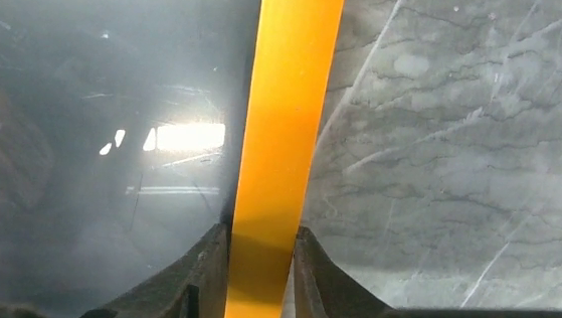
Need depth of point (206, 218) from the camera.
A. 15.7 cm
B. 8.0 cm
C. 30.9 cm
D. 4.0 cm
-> A
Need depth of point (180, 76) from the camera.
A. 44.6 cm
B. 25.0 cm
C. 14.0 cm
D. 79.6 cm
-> C
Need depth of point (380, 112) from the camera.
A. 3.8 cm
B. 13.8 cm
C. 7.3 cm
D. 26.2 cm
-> B
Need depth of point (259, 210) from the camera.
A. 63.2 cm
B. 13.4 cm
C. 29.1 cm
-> B
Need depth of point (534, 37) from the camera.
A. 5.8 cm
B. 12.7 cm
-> B
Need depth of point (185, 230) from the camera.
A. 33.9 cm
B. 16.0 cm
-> B
